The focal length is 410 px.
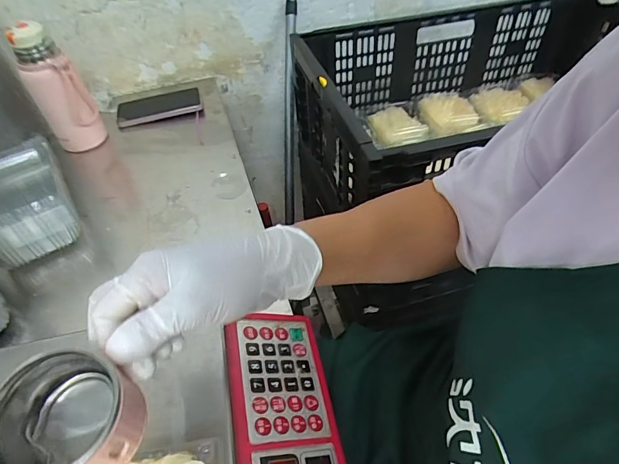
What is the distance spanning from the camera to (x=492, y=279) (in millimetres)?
273

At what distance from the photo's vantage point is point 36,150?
669mm

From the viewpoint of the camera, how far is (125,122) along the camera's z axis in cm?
76.0

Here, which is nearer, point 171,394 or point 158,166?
point 171,394

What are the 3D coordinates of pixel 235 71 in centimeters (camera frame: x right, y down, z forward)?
(-15.6, -33.6, 85.8)

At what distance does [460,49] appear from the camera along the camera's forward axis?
2.553 ft

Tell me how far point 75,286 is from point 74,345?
0.754ft

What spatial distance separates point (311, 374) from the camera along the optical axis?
40.5 centimetres

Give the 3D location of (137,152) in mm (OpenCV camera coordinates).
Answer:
(-302, -140, 721)

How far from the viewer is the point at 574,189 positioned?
0.227m

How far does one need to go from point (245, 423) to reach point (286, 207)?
793 mm

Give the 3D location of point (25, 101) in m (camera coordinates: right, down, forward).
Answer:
(-0.503, -0.231, 0.726)

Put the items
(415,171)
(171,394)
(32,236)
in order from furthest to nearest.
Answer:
(32,236) > (415,171) > (171,394)

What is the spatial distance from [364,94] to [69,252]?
579 mm

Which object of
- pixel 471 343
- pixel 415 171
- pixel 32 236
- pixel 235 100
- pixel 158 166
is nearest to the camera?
pixel 471 343

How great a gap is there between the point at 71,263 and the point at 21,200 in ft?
0.424

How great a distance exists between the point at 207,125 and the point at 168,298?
1.903 feet

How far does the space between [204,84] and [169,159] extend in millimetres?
228

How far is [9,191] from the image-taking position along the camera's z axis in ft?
2.010

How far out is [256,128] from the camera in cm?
98.3

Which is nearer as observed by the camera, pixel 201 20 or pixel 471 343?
pixel 471 343

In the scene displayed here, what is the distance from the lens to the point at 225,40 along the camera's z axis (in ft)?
2.646

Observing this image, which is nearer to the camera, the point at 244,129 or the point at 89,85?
the point at 89,85
